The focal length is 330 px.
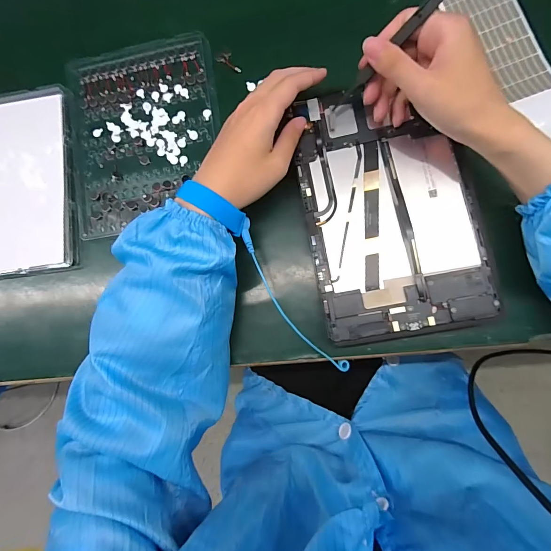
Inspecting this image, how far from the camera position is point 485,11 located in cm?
33.6

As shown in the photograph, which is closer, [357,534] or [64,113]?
[357,534]

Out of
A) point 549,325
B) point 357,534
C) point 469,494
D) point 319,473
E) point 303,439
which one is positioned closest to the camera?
point 357,534

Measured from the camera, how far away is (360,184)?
31.2cm

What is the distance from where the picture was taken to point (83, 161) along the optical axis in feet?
1.223

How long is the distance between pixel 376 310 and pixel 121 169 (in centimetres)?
31.3

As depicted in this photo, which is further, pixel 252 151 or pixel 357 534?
pixel 252 151

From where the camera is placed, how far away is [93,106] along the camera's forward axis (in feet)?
1.246

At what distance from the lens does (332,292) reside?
303 mm

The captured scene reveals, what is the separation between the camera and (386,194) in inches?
12.14

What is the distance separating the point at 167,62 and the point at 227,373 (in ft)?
1.153

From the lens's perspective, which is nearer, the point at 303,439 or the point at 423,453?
the point at 423,453

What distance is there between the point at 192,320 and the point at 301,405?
25.7cm

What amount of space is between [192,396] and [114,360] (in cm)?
8.0

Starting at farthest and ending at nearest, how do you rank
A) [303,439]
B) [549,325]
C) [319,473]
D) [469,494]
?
[303,439]
[319,473]
[549,325]
[469,494]

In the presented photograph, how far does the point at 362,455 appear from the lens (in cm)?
35.2

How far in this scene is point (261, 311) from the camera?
342mm

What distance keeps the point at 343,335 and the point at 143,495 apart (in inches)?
8.24

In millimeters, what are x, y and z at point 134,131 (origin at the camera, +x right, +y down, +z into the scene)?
(-160, -163, 372)

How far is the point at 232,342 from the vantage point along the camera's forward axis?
0.336 metres

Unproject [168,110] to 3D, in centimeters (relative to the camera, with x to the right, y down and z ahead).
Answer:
(-12.1, -18.6, 37.1)

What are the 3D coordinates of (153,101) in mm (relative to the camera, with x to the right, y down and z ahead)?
(-138, -197, 372)

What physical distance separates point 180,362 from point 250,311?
89mm
